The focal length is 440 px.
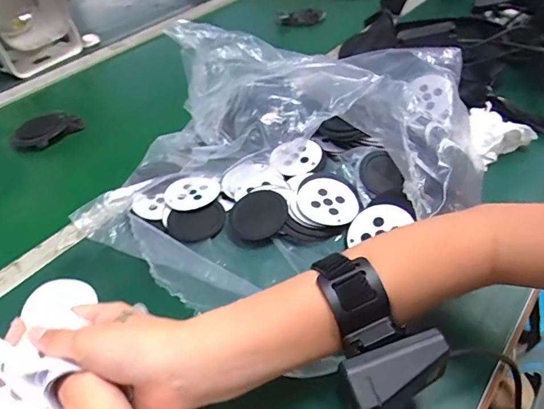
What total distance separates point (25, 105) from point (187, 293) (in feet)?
2.223

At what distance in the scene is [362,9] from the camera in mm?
1149

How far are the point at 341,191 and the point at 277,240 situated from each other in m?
0.087

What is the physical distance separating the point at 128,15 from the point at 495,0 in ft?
2.696

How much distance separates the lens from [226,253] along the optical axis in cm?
44.4

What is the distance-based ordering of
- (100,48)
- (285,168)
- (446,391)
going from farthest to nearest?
(100,48), (285,168), (446,391)

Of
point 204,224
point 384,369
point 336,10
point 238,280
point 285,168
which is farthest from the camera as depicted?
point 336,10

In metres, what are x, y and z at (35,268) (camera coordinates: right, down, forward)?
(-0.245, 0.066, 0.457)

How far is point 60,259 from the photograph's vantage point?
18.16 inches

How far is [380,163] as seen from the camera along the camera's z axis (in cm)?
47.0

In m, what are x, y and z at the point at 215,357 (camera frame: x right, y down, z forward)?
(-0.034, 0.091, 0.264)

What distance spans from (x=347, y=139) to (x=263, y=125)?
11.7 cm

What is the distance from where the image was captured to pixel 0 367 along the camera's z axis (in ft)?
0.871

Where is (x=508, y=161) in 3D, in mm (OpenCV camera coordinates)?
(270, -48, 503)

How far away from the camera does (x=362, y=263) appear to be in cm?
28.0

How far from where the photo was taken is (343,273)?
27.7 cm

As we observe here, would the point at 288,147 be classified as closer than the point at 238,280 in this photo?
No

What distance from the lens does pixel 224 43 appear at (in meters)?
0.527

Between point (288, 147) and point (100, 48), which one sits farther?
point (100, 48)

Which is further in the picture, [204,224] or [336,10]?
[336,10]

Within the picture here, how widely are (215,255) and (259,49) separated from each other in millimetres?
250

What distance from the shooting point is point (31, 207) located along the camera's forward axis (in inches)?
37.22

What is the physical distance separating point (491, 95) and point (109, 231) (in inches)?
20.43
